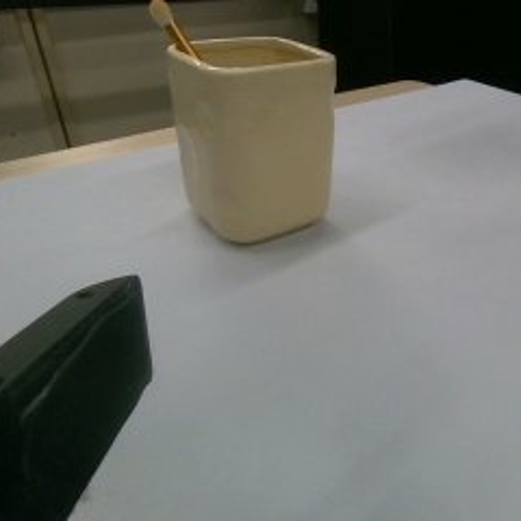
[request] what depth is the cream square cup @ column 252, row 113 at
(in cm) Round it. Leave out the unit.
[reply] 25
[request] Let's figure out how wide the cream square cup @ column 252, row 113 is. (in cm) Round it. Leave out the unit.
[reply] 10
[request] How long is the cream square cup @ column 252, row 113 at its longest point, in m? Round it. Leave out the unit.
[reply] 0.14
